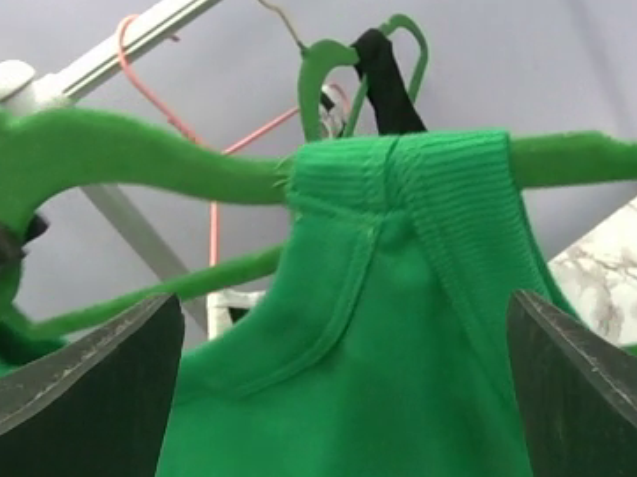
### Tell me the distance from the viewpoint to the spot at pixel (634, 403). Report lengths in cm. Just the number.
8.3

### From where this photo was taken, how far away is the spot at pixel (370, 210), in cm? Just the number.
16.3

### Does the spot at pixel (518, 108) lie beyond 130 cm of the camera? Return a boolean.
False

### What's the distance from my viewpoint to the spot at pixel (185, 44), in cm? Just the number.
65.4

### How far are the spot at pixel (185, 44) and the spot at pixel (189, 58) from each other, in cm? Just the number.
1.4

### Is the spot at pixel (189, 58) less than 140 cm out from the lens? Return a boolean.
True

